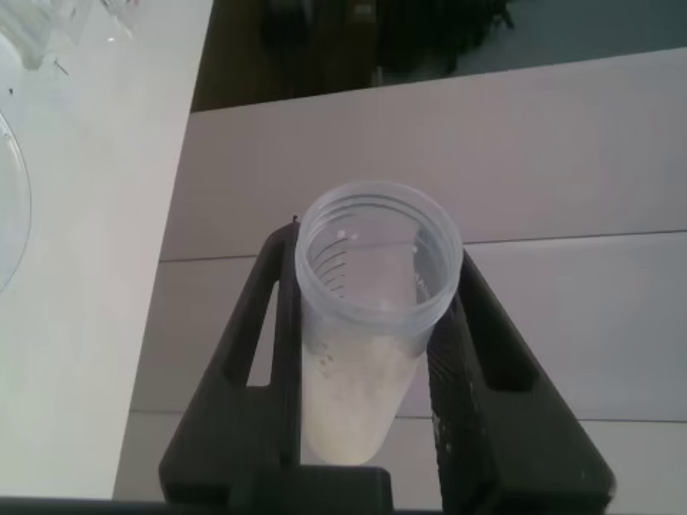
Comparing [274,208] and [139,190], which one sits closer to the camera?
[139,190]

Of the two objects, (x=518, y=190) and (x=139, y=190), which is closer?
(x=139, y=190)

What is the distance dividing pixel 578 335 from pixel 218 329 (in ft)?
2.674

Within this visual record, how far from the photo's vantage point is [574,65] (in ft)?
3.576

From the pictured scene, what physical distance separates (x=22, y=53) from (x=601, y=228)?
1.088m

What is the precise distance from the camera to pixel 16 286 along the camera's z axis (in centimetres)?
24.8

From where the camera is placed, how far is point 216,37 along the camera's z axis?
8.097 ft

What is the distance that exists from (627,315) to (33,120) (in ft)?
3.612

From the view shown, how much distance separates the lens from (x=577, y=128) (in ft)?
3.529

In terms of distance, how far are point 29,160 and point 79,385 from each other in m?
0.143

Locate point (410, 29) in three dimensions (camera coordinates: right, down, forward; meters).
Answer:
(0.501, -1.728, 3.549)

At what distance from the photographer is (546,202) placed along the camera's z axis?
3.517 feet

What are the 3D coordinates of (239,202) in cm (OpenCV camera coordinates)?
(-27.3, -14.4, 121.0)

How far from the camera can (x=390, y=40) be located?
139.64 inches

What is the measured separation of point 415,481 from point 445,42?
3356 millimetres

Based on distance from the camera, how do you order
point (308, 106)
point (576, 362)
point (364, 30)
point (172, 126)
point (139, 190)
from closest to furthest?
point (139, 190) < point (172, 126) < point (576, 362) < point (308, 106) < point (364, 30)

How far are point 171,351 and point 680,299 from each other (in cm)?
114.5

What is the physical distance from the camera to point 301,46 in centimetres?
327.4

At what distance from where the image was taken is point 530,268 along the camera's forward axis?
41.70 inches

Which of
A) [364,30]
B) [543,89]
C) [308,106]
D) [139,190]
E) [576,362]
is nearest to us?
[139,190]

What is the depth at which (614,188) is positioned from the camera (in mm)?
1047

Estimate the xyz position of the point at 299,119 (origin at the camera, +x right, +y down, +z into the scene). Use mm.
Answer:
(-114, -358, 1204)

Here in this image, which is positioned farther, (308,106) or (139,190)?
(308,106)
